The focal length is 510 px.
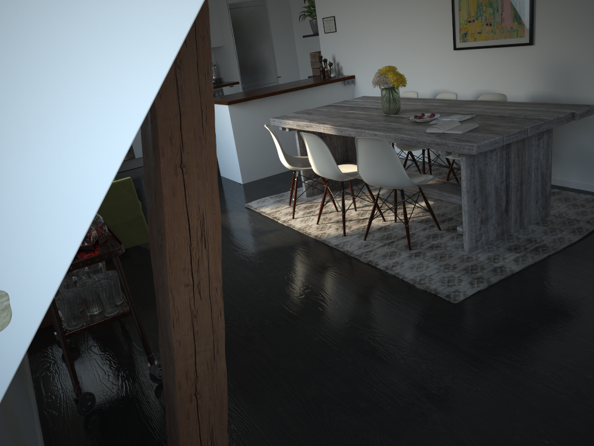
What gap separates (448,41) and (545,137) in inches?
70.0

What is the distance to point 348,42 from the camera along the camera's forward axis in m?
6.05

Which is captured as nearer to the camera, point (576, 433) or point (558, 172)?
point (576, 433)

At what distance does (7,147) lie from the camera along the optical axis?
59 centimetres

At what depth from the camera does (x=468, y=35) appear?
4.57m

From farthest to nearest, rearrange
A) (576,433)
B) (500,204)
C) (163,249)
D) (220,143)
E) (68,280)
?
(220,143) → (500,204) → (68,280) → (576,433) → (163,249)

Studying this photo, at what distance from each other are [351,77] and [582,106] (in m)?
3.21

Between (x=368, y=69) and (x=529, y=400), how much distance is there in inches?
180

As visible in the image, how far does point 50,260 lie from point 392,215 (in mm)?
3680

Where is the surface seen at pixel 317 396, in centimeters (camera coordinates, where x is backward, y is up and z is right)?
(-224, -76, 9)

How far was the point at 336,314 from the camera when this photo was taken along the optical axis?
2859 mm

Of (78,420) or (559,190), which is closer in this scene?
(78,420)

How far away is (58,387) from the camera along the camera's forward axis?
2.59 meters

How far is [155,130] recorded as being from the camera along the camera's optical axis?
1234mm

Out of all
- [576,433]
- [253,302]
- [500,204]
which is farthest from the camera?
[500,204]

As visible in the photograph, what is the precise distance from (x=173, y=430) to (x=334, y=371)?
1039 mm

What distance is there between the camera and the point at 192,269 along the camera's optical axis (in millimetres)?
1348

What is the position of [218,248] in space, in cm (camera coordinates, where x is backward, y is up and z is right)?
(-137, -7, -21)

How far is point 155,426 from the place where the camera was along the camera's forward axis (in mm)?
2210

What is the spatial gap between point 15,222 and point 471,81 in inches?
186

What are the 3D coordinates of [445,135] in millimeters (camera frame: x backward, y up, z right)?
(-3095, 525, 895)

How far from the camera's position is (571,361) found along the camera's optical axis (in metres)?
2.22

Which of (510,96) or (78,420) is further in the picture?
(510,96)
